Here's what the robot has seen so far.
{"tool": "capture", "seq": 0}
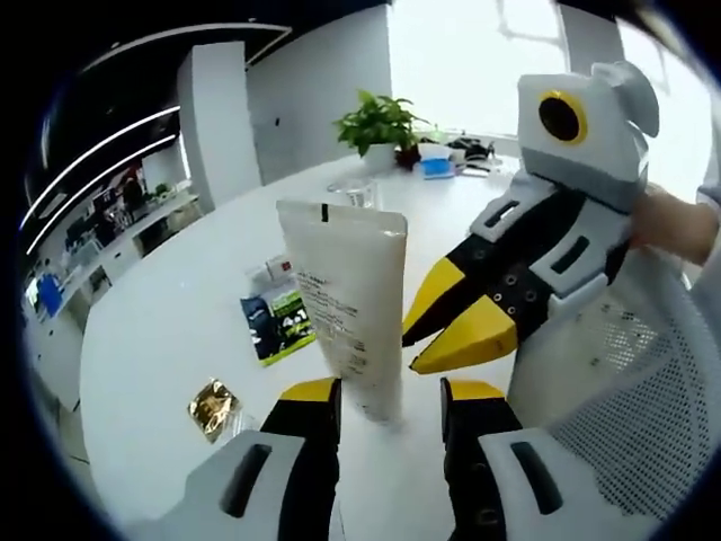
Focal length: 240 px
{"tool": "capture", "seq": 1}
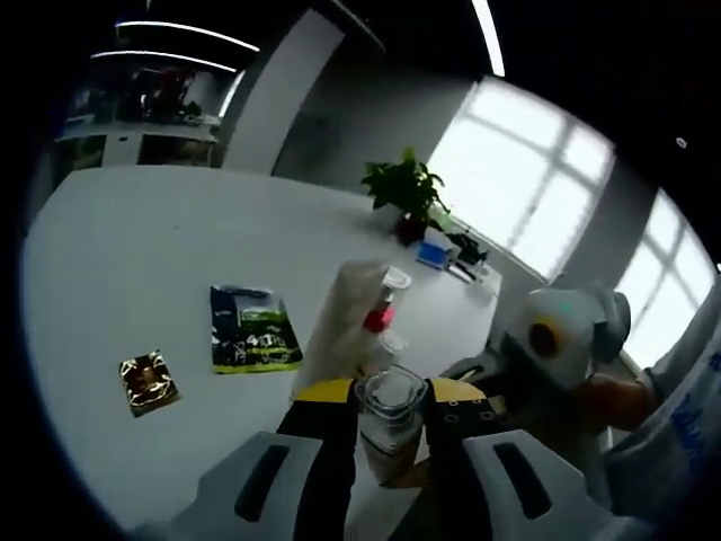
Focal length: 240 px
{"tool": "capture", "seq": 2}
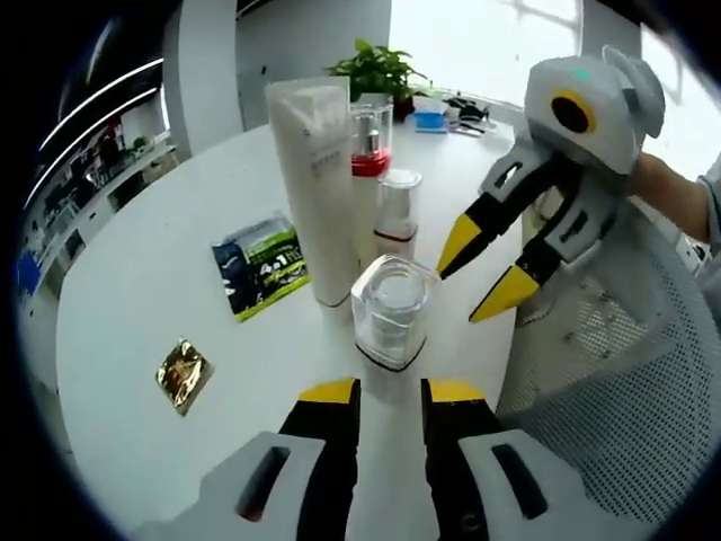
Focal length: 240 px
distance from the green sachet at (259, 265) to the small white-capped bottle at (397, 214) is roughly 18.3 cm
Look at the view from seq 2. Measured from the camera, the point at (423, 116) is 67.8 cm away.
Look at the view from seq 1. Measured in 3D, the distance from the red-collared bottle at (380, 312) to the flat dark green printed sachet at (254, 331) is 18.1 cm.
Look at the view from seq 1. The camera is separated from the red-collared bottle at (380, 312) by 20.6 cm.
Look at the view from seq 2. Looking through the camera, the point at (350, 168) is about 13.4 cm away.
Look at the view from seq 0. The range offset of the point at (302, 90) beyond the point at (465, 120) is 30.6 cm.
